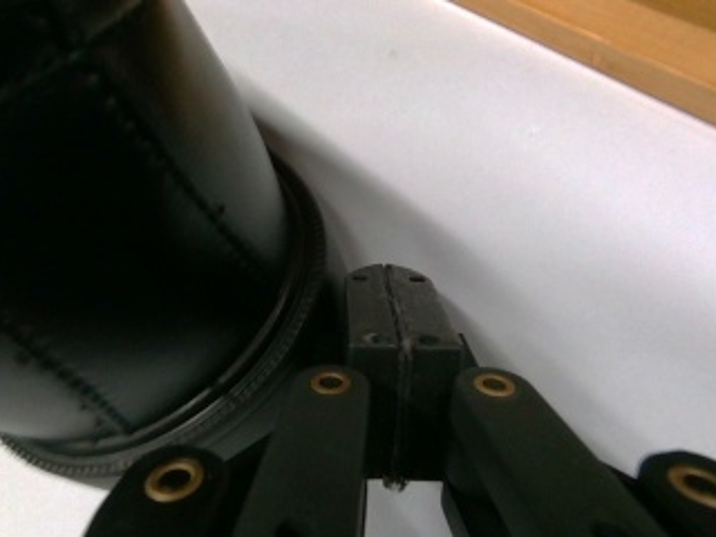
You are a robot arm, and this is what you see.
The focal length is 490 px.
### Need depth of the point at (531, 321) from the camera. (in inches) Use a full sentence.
The camera is separated from the point at (531, 321) by 5.0 inches.

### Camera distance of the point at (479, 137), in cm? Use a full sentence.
The range from the camera to the point at (479, 137) is 14.9 centimetres.

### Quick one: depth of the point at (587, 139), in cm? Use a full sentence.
Along the camera's viewing axis, the point at (587, 139) is 14.4 centimetres out.

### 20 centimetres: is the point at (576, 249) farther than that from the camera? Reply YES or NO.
NO

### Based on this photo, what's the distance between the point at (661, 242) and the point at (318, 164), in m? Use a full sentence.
In the real scene, the point at (661, 242) and the point at (318, 164) are separated by 0.098 metres, point to point.

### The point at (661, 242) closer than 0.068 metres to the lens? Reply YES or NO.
NO

